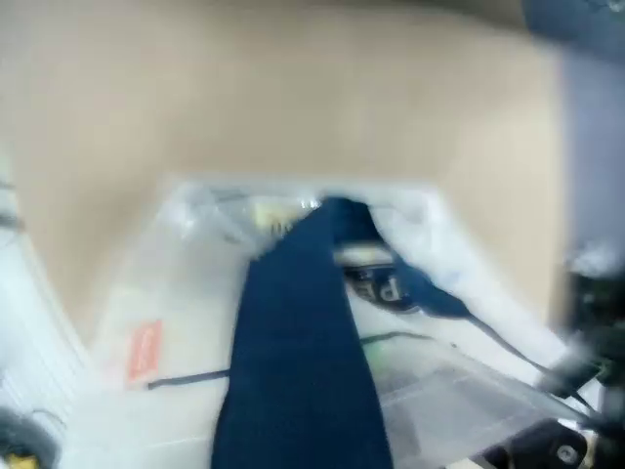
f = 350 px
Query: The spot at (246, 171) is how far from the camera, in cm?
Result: 31.7 cm
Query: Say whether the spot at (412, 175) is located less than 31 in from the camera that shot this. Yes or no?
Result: Yes
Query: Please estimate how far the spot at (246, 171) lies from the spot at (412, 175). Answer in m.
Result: 0.173 m
